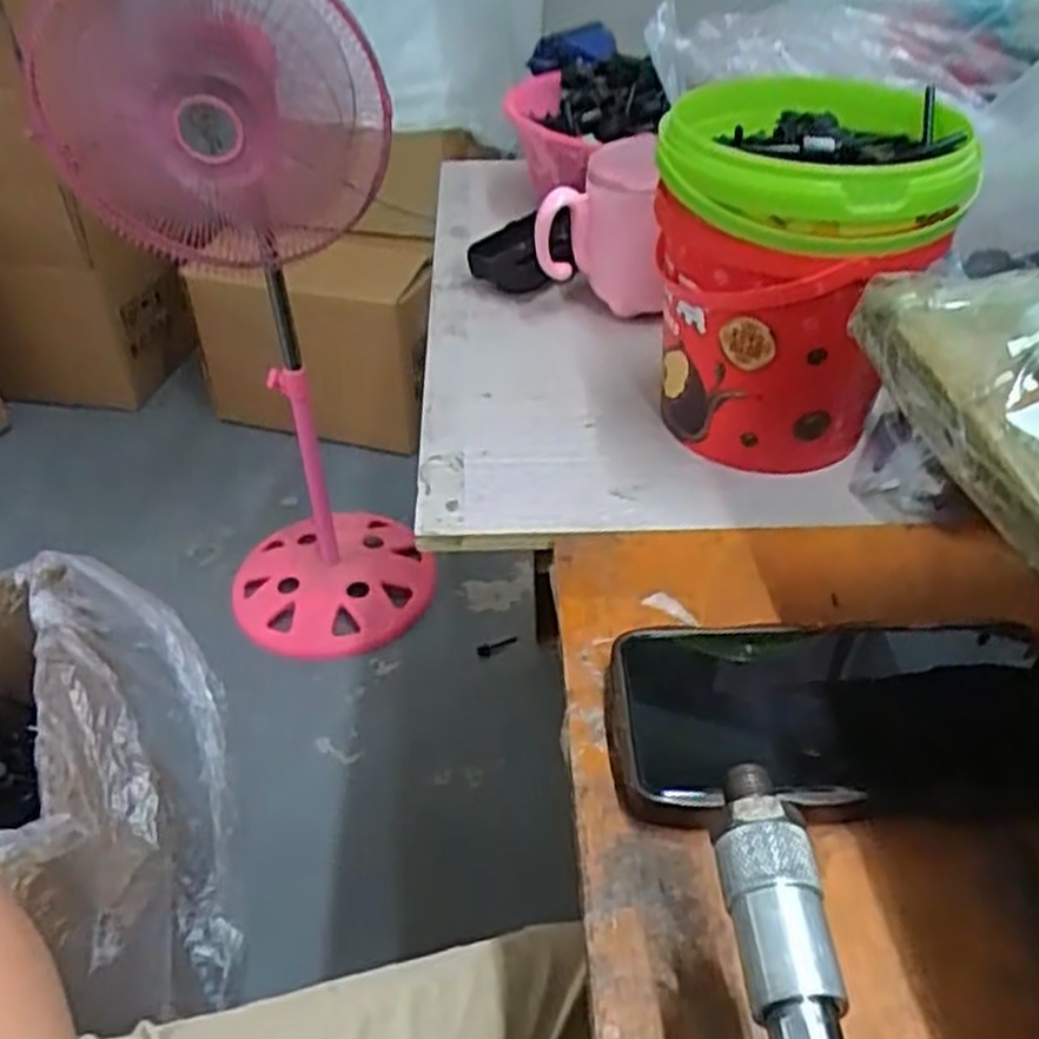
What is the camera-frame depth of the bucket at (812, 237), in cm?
44.6
